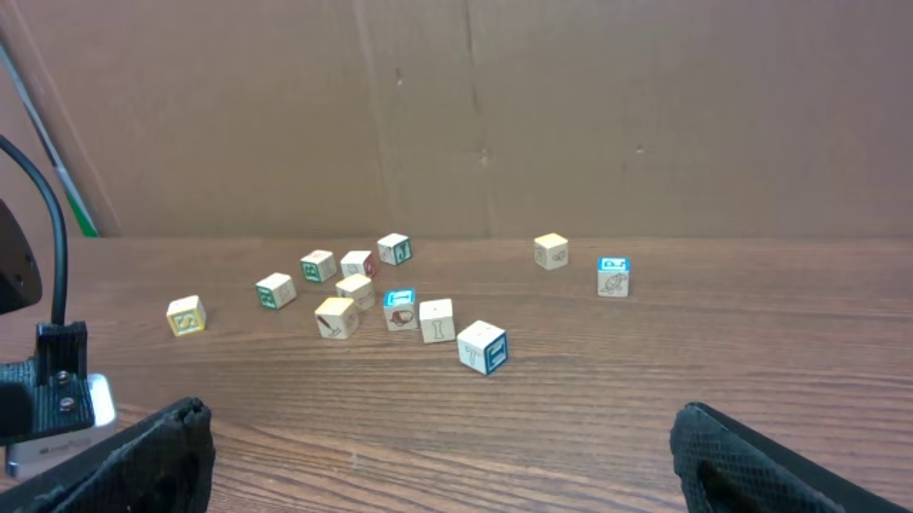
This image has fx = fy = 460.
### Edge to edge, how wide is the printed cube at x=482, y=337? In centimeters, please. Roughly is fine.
It measures about 4 centimeters.

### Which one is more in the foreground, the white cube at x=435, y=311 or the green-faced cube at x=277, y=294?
It's the white cube.

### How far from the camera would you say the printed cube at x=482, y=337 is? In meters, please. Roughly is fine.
The printed cube at x=482, y=337 sits about 0.39 meters away.

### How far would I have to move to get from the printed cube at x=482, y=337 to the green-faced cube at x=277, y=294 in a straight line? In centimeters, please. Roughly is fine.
About 27 centimeters.

